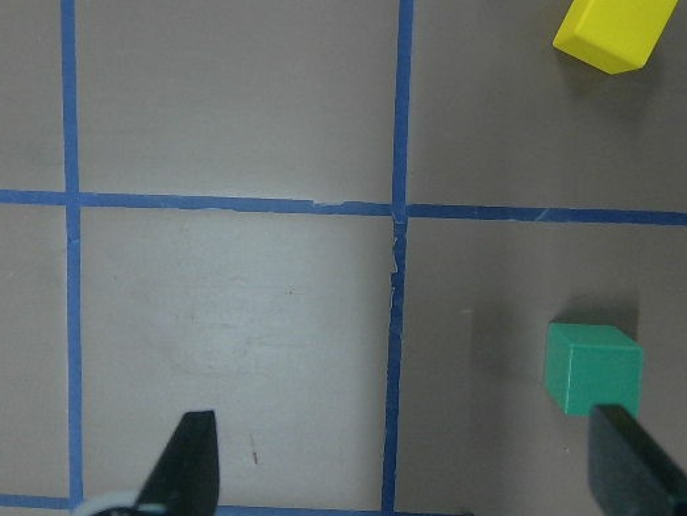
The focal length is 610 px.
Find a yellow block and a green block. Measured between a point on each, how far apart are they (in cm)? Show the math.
Yellow block: at (613, 17), depth: about 38.0 cm
Green block: at (594, 367), depth: about 40.3 cm
Gap across the image: about 22.4 cm
Depth gap = 40.3 - 38.0 = 2.3 cm
Distance = sqrt(gap across the image^2 + depth gap^2) = sqrt(22.4^2 + 2.3^2) = 22.5 cm
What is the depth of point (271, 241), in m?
0.449
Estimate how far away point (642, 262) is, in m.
0.446
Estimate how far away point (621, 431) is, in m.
0.129
